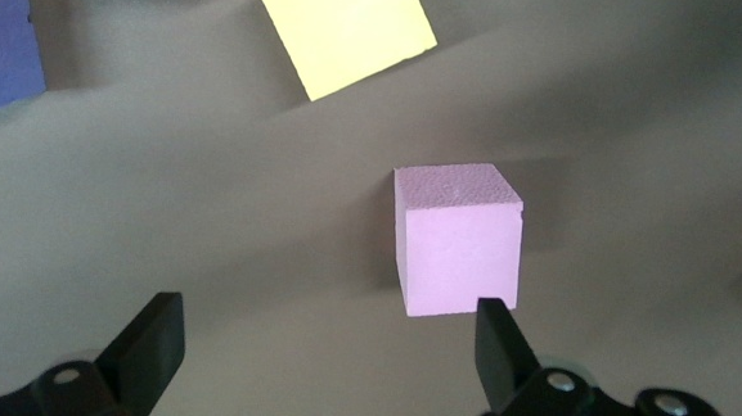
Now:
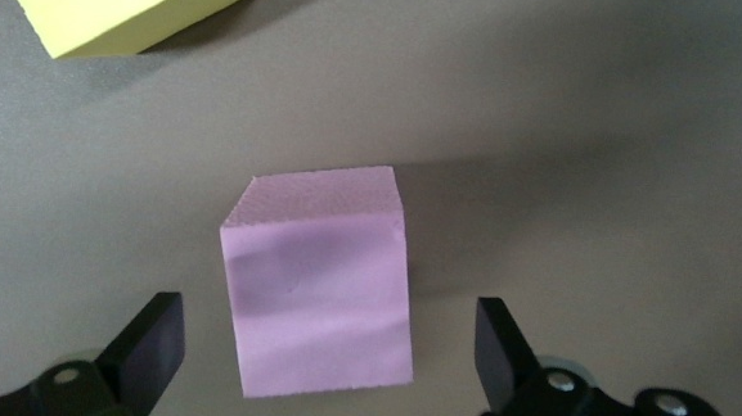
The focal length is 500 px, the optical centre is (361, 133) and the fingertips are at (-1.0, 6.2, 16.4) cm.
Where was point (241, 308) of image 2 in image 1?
[412, 260]
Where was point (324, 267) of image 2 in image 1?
[468, 236]
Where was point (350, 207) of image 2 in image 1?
[485, 197]
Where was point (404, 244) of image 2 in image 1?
[521, 223]
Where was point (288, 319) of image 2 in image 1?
[441, 267]
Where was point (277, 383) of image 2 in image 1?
[429, 307]
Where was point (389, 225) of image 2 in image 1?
[513, 210]
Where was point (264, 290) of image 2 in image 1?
[428, 250]
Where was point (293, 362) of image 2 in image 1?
[441, 295]
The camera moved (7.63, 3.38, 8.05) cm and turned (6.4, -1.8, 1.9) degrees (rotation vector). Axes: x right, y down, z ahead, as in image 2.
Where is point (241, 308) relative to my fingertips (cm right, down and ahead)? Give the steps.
Same point in image 1: (412, 260)
Lens distortion: small
Corrected for the turn = (412, 260) rotated by (-6.4, 1.8, -1.9) degrees = (435, 320)
Disparity in x = 435 - 241 = 194 px
Pixels from centre = 435 - 361 = 74 px
Depth = (focal length * move right - pixels from centre * move ahead) / disparity = (500 * 7.63 - 74 * 8.05) / 194 = (3815 - 595.7) / 194 = 3219.3 / 194 = 16.6 cm
Right of the camera = (x - centre x) * depth / focal length = (241 - 361) * 16.6 / 500 = -4.0 cm
Down from the camera = (y - centre y) * depth / focal length = (308 - 133) * 16.6 / 500 = 5.8 cm
From the fingertips = (right, down, depth) - fingertips = (-4.0, 5.8, 16.6) - (-1.0, 6.2, 16.4) = (-3.0, -0.4, 0.2) cm
Between the fingers? maybe
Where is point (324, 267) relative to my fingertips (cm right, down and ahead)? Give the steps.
Same point in image 1: (468, 236)
Lens distortion: small
Corrected for the turn = (468, 236) rotated by (-6.4, 1.8, -1.9) degrees = (492, 293)
Disparity in x = 492 - 324 = 168 px
Pixels from centre = 492 - 361 = 131 px
Depth = (focal length * move right - pixels from centre * move ahead) / disparity = (500 * 7.63 - 131 * 8.05) / 168 = (3815 - 1054.55) / 168 = 2760.45 / 168 = 16.4 cm
Right of the camera = (x - centre x) * depth / focal length = (324 - 361) * 16.4 / 500 = -1.2 cm
Down from the camera = (y - centre y) * depth / focal length = (267 - 133) * 16.4 / 500 = 4.4 cm
From the fingertips = (right, down, depth) - fingertips = (-1.2, 4.4, 16.4) - (-1.0, 6.2, 16.4) = (-0.2, -1.8, 0.0) cm
Between the fingers? maybe
